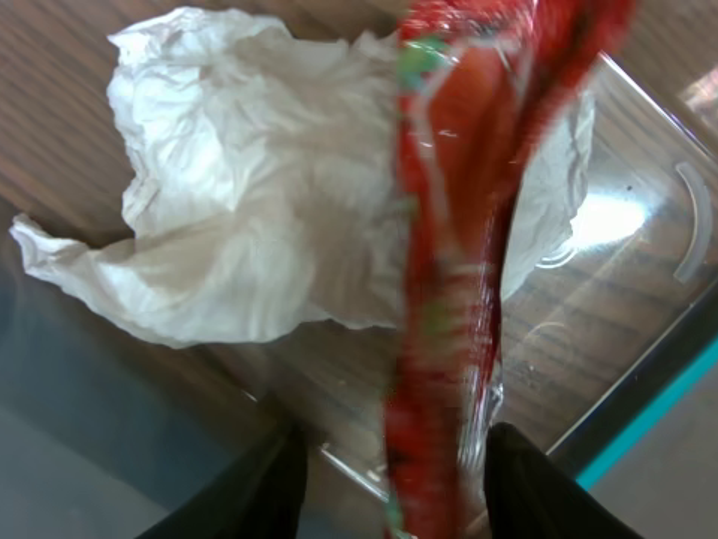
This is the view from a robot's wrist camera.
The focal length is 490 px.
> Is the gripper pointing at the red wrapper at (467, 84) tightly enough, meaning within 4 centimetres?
No
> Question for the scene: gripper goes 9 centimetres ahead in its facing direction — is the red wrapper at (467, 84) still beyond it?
No
